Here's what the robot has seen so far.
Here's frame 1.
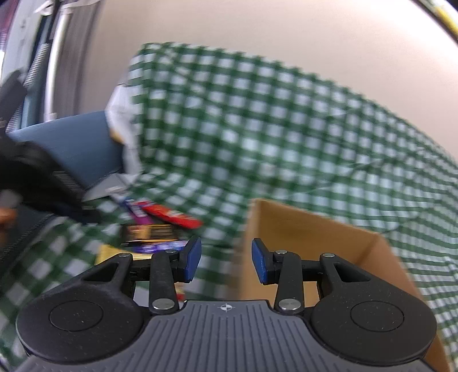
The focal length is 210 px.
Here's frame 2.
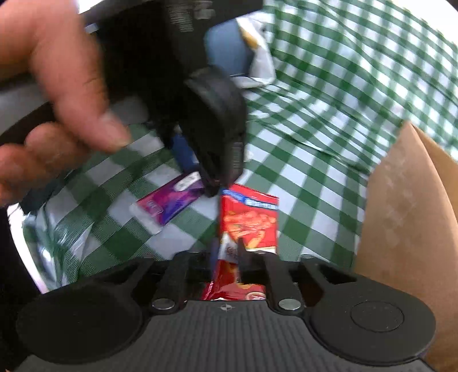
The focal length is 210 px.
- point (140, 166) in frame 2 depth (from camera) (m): 0.207
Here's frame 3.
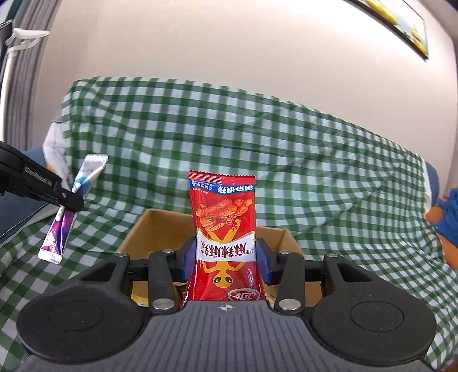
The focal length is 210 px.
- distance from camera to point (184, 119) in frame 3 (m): 0.631
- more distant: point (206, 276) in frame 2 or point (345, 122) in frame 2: point (345, 122) in frame 2
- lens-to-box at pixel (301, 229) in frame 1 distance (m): 0.363
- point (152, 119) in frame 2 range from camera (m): 0.114
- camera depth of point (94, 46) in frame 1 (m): 0.665
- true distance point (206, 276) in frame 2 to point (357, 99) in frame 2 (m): 0.553
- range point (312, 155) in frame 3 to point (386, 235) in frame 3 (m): 0.498
